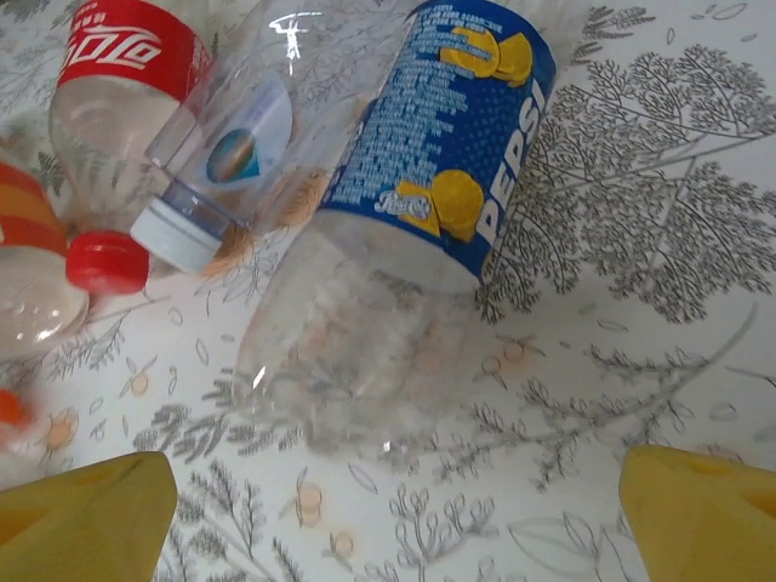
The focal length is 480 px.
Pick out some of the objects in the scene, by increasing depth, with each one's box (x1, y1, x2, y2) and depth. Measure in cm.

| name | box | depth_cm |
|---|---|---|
| clear plastic bottle | [233, 0, 589, 458] | 12.3 |
| clear plastic bottle | [131, 0, 412, 273] | 19.5 |
| clear plastic bottle | [50, 0, 210, 292] | 19.8 |
| clear plastic bottle | [0, 143, 89, 361] | 20.9 |

